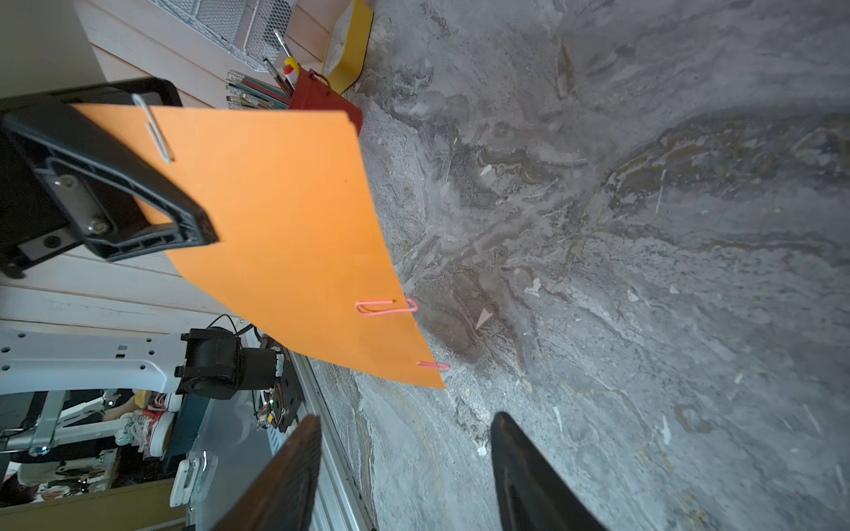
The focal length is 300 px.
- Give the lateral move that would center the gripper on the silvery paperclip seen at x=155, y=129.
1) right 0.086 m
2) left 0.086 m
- 2) left 0.086 m
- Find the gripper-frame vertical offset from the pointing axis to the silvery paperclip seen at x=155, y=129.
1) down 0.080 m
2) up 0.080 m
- 2) up 0.080 m
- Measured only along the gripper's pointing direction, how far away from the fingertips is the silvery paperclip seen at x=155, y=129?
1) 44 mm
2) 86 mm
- 1) 44 mm
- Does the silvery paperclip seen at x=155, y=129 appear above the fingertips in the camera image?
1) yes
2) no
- 1) yes
